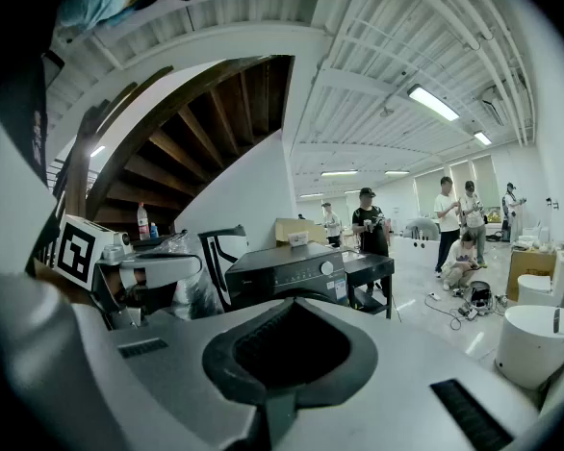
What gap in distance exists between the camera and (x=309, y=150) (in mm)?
2856

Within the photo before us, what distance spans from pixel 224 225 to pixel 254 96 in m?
1.62

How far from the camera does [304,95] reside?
4.184 feet

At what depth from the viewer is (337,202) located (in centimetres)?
505.0

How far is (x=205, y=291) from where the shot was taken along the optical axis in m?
0.91

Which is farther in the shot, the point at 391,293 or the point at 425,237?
the point at 425,237

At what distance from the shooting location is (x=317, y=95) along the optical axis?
1516mm

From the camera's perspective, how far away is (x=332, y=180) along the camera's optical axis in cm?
475.9

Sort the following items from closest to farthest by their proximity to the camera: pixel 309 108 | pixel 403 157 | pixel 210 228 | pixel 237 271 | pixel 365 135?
1. pixel 237 271
2. pixel 309 108
3. pixel 210 228
4. pixel 365 135
5. pixel 403 157

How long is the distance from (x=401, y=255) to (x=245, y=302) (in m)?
3.73

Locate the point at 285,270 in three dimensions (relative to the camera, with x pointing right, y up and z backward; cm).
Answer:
(1.4, -20.9, -65.4)

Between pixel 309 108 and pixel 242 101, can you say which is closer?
pixel 242 101

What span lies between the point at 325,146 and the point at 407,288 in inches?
124.52

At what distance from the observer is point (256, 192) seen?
205.2cm

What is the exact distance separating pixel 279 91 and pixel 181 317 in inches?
89.17

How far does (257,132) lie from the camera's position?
1.94 meters

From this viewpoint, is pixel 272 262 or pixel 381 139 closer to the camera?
pixel 272 262

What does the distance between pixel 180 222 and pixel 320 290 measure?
2116 millimetres

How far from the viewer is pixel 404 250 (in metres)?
2.73

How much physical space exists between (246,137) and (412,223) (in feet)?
12.18

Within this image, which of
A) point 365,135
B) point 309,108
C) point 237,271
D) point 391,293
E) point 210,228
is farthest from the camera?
point 365,135

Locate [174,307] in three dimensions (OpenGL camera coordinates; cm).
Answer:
(-59.2, -43.9, -64.3)

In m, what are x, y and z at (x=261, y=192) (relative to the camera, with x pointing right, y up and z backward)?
(-0.299, 0.469, -2.063)
